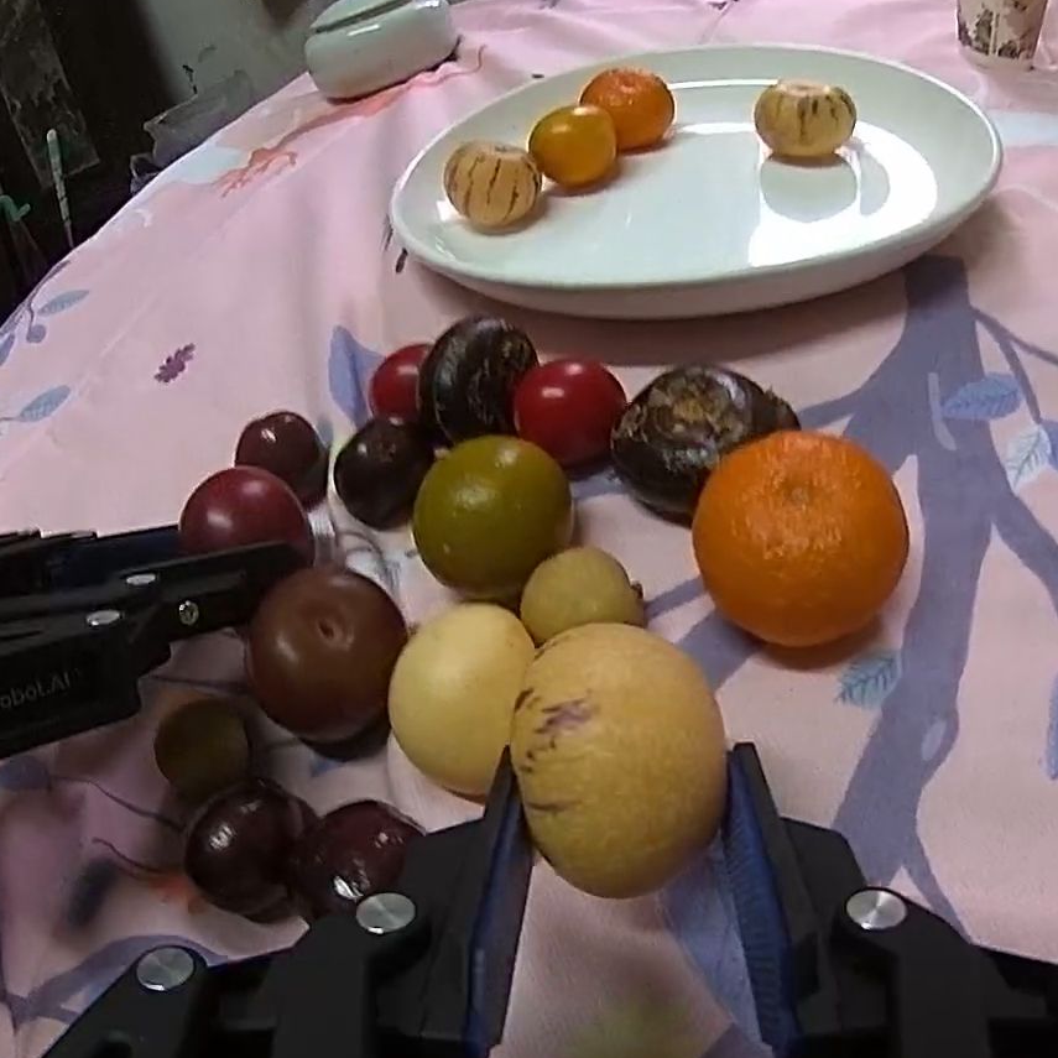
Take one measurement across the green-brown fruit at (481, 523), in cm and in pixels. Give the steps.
Physical span ≈ 3.9 cm
Opposite edges: (434, 575), (546, 453)
Span in pixels = √((546 − 434)² + (575 − 453)²) = 166 px
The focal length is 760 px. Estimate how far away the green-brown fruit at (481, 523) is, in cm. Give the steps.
Depth = focal length × physical span / span in pixels = 760 × 3.9 / 166 = 17.9 cm
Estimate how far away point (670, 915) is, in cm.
13.9
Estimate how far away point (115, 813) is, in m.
0.16
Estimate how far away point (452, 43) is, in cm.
53.7
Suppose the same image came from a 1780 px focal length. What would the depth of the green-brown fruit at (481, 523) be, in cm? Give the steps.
Depth = focal length × physical span / span in pixels = 1780 × 3.9 / 166 = 41.8 cm
